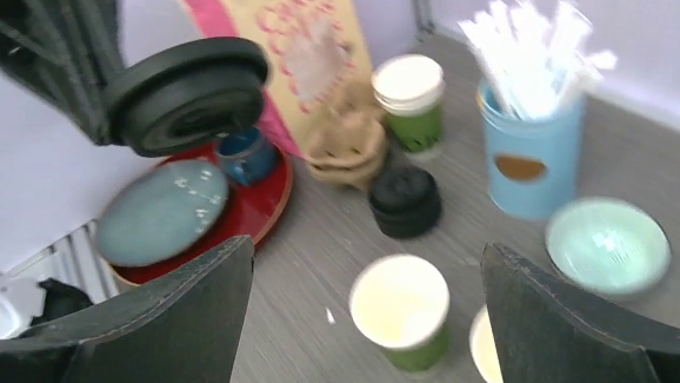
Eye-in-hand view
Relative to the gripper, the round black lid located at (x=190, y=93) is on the left.
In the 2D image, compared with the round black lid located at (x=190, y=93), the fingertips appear lower.
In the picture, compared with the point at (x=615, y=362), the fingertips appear higher.
